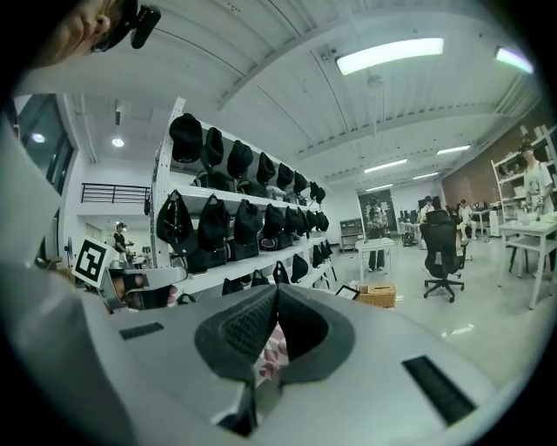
Please tell me the depth of the spot at pixel (344, 191) as seen from the camera. -> 4.68 m
How far does the camera sit from the spot at pixel (347, 260)? -> 3.67 m
Compute the depth of the spot at pixel (254, 271) in camera coordinates. -> 0.73 m
How much further from the camera does the spot at pixel (285, 153) appear to be than the spot at pixel (247, 240)? -> 2.06 m
Camera-to-spot at pixel (283, 110) range? -> 1.56 m
